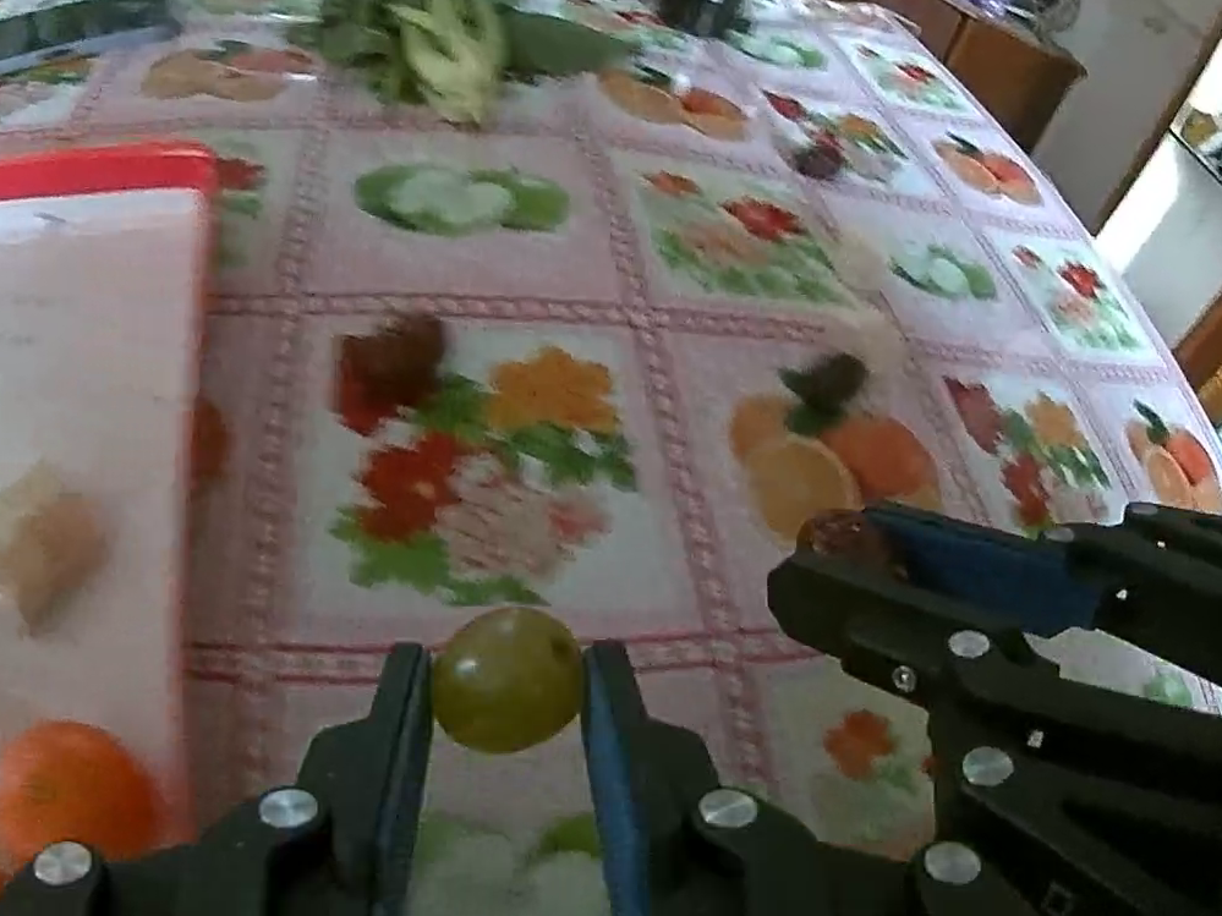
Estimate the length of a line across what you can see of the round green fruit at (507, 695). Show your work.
Real size ≈ 2.3 cm
Edge pixels: (507, 607), (507, 753)
Apparent size = 753 − 607 = 146 px
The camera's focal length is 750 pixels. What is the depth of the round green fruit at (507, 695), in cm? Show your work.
Depth = focal length × real size ÷ apparent size = 750 × 2.3 ÷ 146 = 11.8 cm
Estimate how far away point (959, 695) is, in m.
0.092
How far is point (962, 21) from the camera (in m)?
1.047
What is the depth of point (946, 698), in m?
0.096
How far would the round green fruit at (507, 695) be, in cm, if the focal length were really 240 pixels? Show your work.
Depth = focal length × real size ÷ apparent size = 240 × 2.3 ÷ 146 = 3.8 cm
